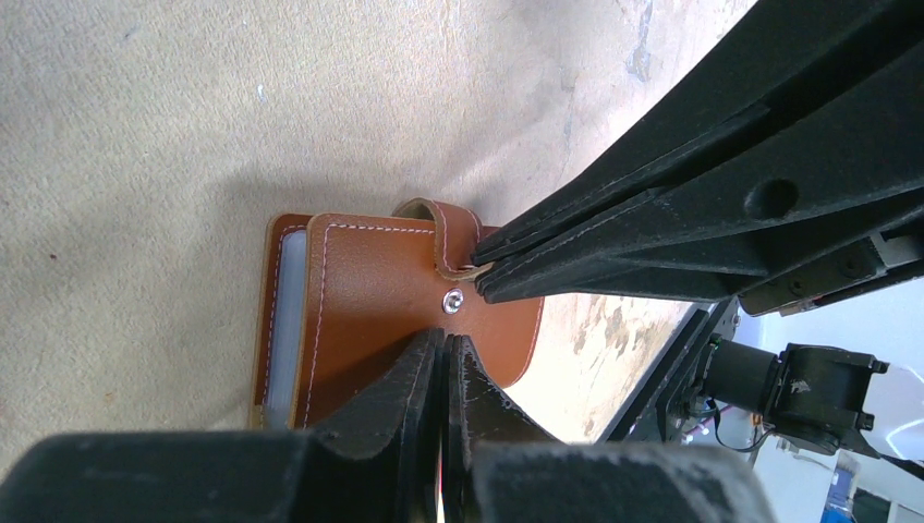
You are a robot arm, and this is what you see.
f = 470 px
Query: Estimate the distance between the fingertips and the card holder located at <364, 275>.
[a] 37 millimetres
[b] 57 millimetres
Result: a
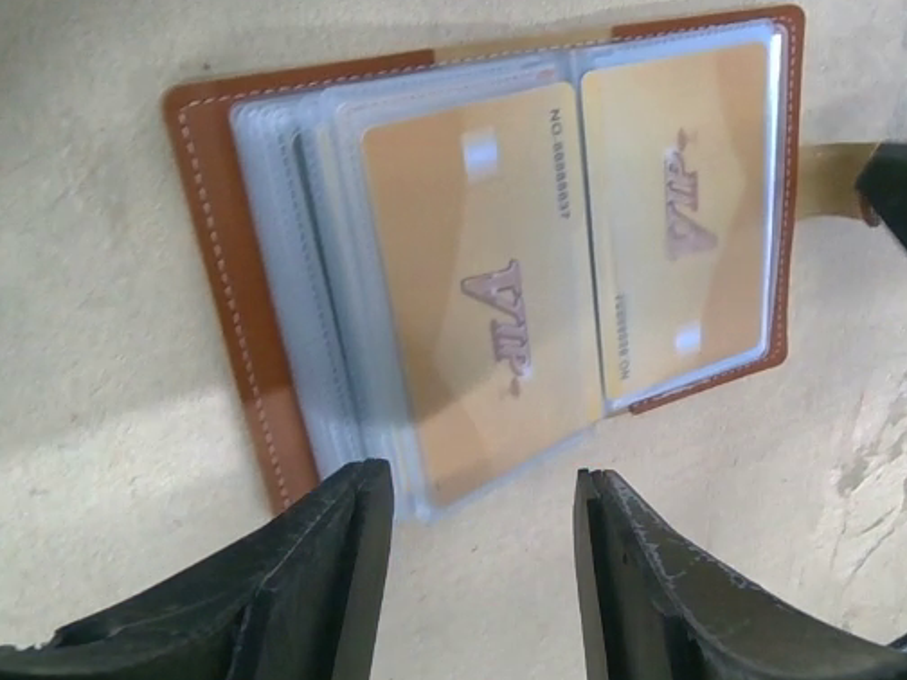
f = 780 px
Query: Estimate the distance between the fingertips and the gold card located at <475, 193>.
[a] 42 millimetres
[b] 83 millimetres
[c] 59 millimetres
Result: c
